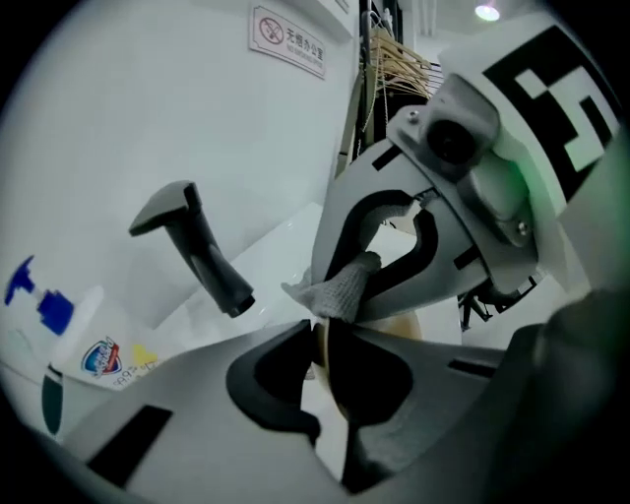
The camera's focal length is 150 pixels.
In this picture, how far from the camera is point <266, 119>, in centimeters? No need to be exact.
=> About 23 cm.
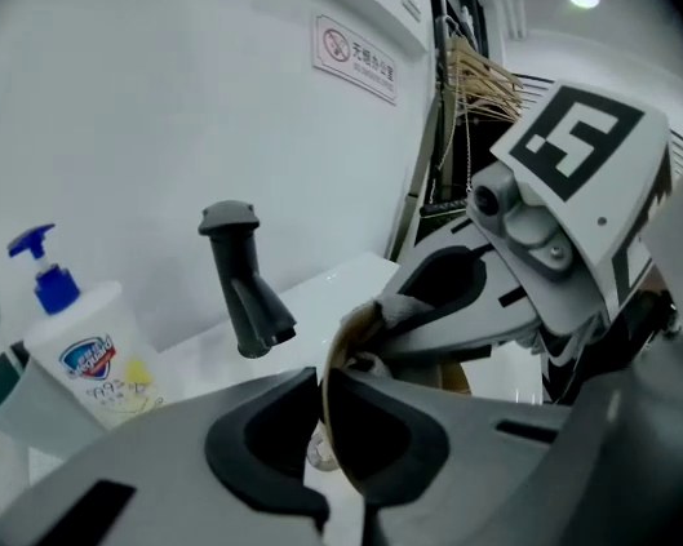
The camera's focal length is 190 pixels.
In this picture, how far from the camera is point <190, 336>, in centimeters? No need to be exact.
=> About 23 cm.
